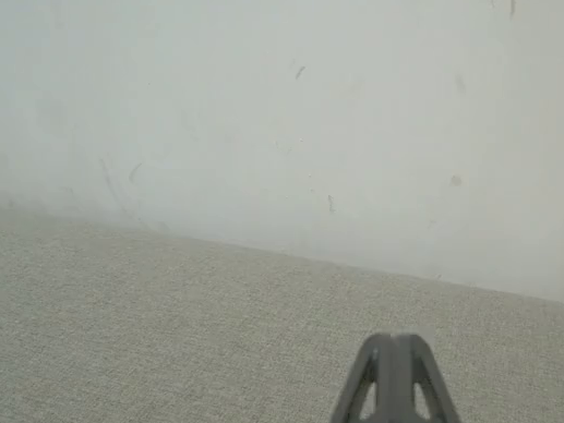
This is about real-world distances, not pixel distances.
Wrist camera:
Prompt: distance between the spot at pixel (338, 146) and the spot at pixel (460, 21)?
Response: approx. 160 mm

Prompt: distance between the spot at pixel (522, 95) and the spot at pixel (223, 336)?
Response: approx. 311 mm

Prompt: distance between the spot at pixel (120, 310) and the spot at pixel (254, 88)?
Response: approx. 256 mm

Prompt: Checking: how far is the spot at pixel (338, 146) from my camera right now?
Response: approx. 533 mm

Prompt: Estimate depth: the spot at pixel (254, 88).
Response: approx. 542 mm

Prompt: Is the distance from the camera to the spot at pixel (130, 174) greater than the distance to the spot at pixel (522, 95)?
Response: yes

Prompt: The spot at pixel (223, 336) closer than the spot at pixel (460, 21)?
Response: yes

